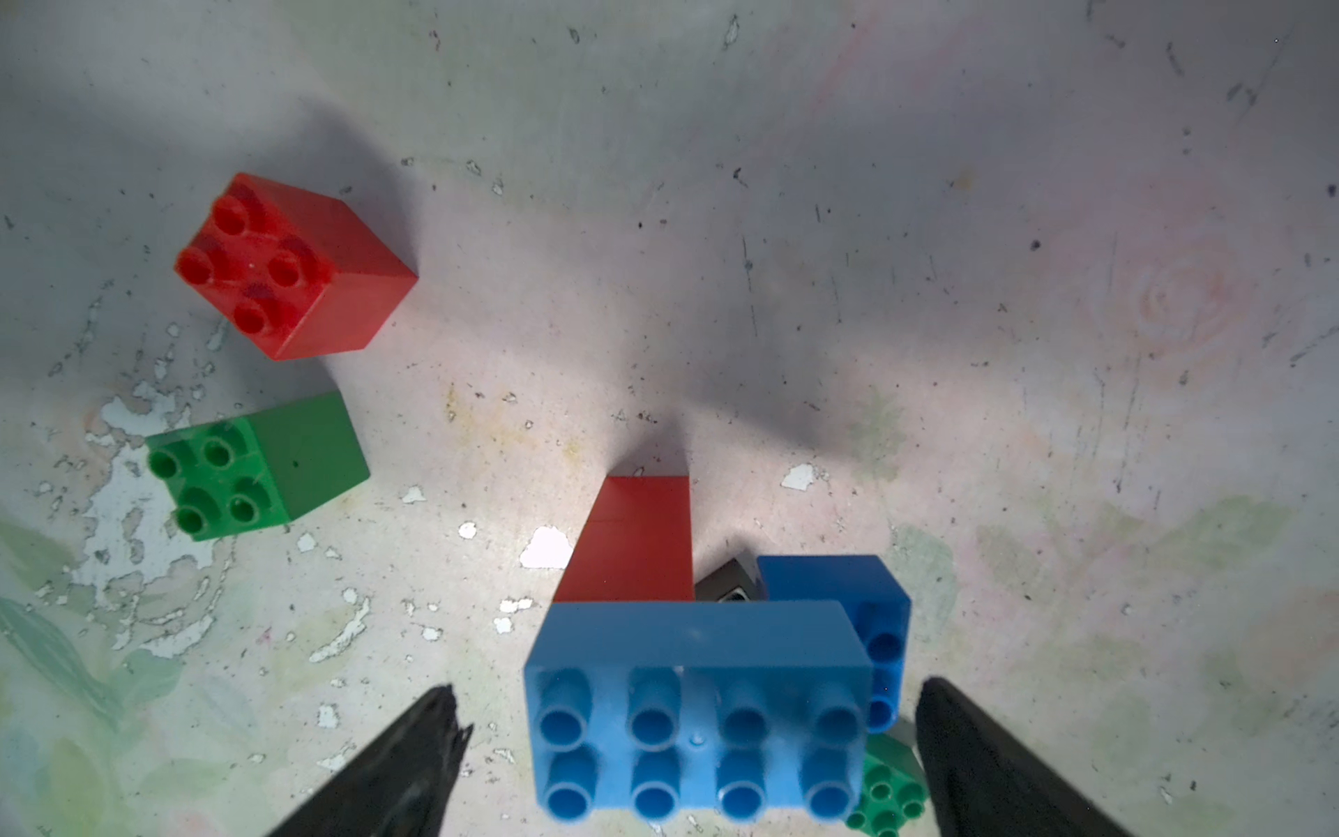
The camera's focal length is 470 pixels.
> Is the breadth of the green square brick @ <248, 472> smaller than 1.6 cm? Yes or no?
no
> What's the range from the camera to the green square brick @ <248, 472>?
Around 140 mm.
